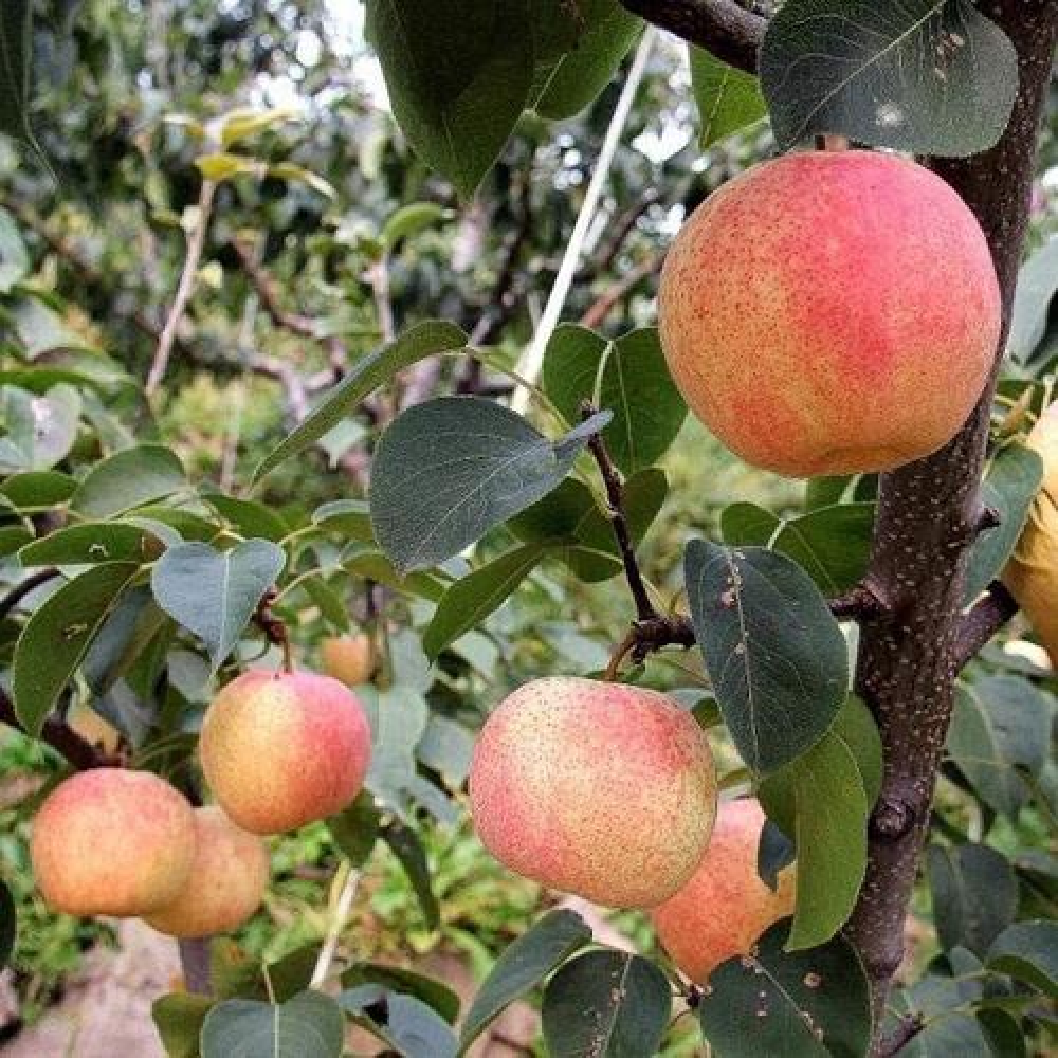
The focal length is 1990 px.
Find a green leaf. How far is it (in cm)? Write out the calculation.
Position in the image: (460, 475)
Opposite edges: (371, 517), (606, 413)
Apparent size = sqrt((606 - 371)^2 + (517 - 413)^2) = 257 px
Real size ≈ 7.6 cm
Distance from the camera = focal length * real size / apparent size = 1990 * 7.6 / 257 = 58.8 cm
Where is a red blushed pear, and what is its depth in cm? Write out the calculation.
Position in the image: (832, 312)
Opposite edges: (663, 337), (997, 290)
Apparent size = sqrt((997 - 663)^2 + (337 - 290)^2) = 337 px
Real size ≈ 9.4 cm
Distance from the camera = focal length * real size / apparent size = 1990 * 9.4 / 337 = 55.5 cm
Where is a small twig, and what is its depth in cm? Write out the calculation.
Position in the image: (183, 288)
Opposite edges: (149, 398), (212, 180)
Apparent size = sqrt((212 - 149)^2 + (398 - 180)^2) = 227 px
Real size ≈ 17.7 cm
Distance from the camera = focal length * real size / apparent size = 1990 * 17.7 / 227 = 155.2 cm
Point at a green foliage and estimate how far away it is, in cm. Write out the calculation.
Position in the image: (767, 650)
Opposite edges: (731, 549), (803, 752)
Apparent size = sqrt((803 - 731)^2 + (752 - 549)^2) = 215 px
Real size ≈ 6.5 cm
Distance from the camera = focal length * real size / apparent size = 1990 * 6.5 / 215 = 60.2 cm
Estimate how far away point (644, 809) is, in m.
0.621
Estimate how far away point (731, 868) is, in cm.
74.6
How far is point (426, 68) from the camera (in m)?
0.524
